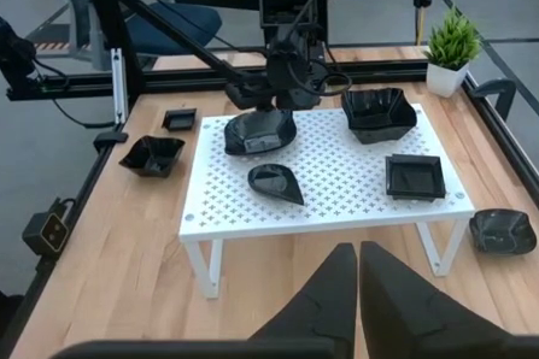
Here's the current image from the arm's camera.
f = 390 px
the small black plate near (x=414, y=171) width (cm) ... 6.4
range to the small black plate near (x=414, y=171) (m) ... 0.445
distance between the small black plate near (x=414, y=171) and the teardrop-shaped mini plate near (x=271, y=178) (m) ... 0.161
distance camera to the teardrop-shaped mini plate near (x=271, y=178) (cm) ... 43.1
